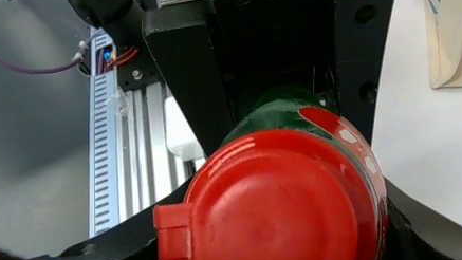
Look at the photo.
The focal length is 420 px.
**Question:** Estimate the distance between the fingertips and the red cap at pixel <262, 234>.
**Answer:** 7.5 centimetres

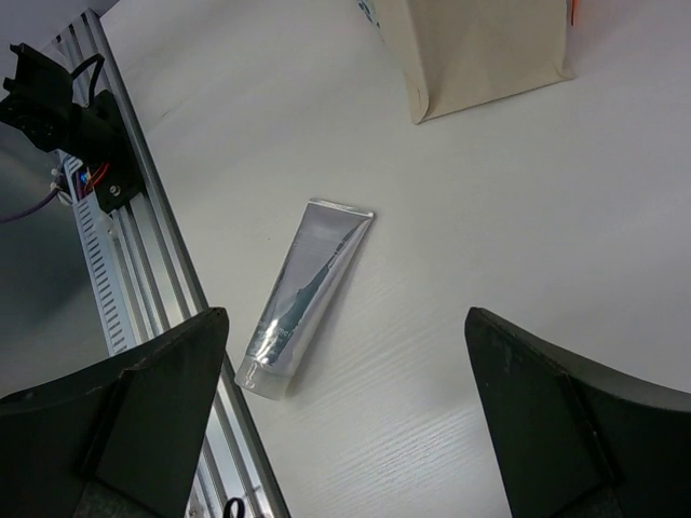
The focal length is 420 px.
**Question:** Estimate the distance between the fingertips and the tube at pixel <332, 229>.
**Answer:** 27.5 centimetres

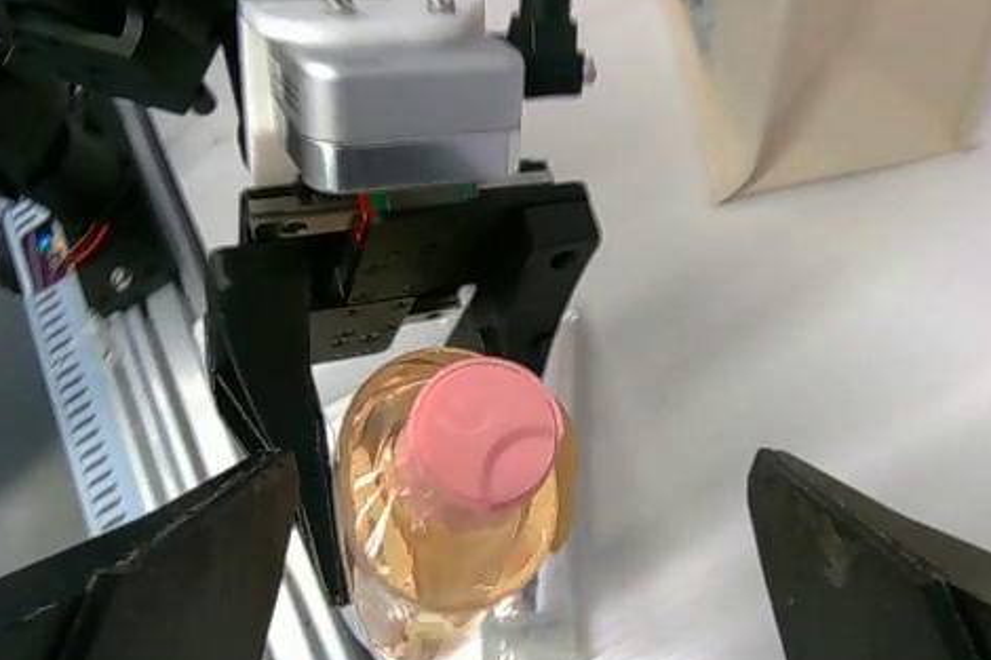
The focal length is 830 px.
**Question:** Estimate the distance between the fingertips and the beige bottle at pixel <458, 448>.
**Answer:** 2.5 centimetres

